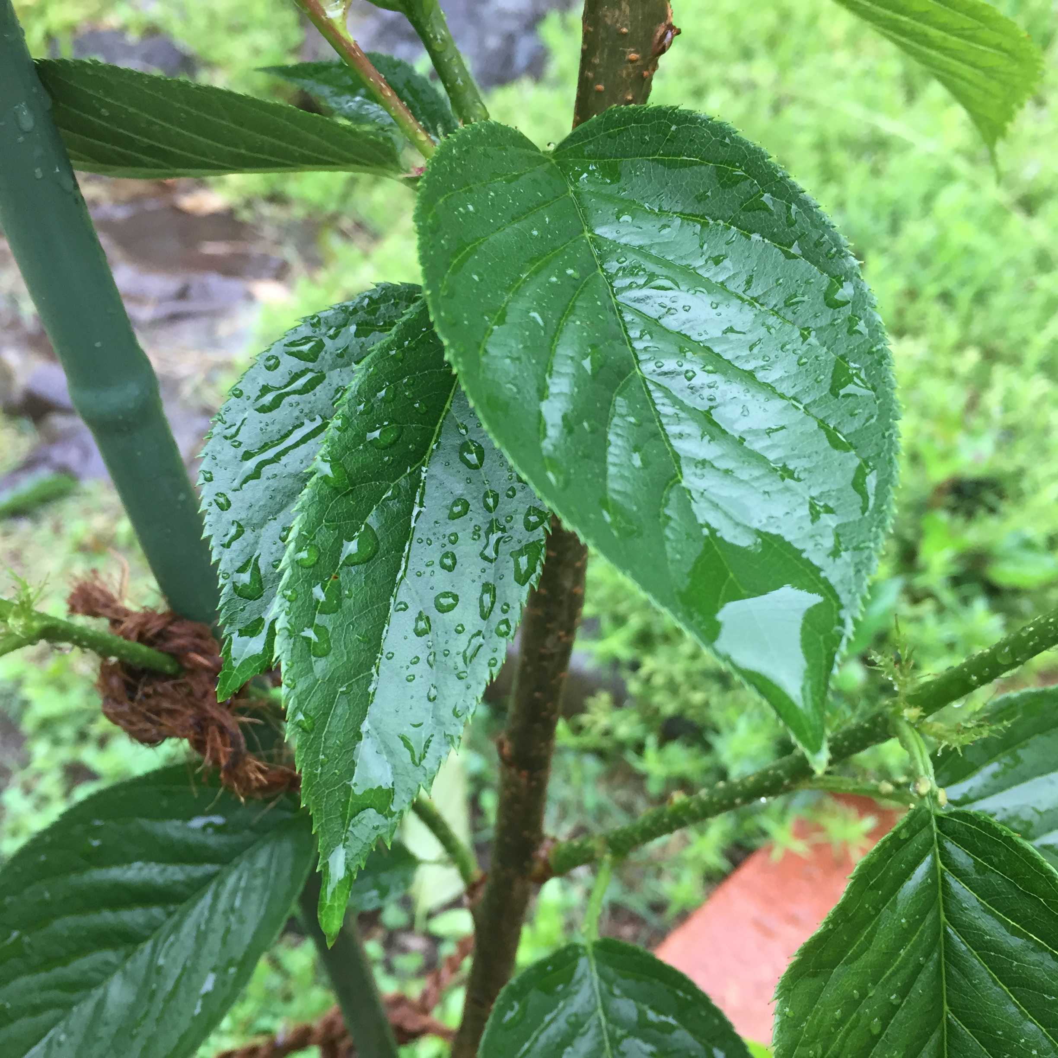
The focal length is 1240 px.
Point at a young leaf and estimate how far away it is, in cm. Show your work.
Pixel: (676, 371)
Endpoints: (491, 123), (824, 757)
Span in the image = √((824 − 491)² + (757 − 123)²) = 716 px
True span ≈ 10.5 cm
Depth = focal length × true span / span in the image = 1240 × 10.5 / 716 = 18.2 cm
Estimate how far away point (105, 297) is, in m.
0.22
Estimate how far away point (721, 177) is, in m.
0.19
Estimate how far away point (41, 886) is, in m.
0.27
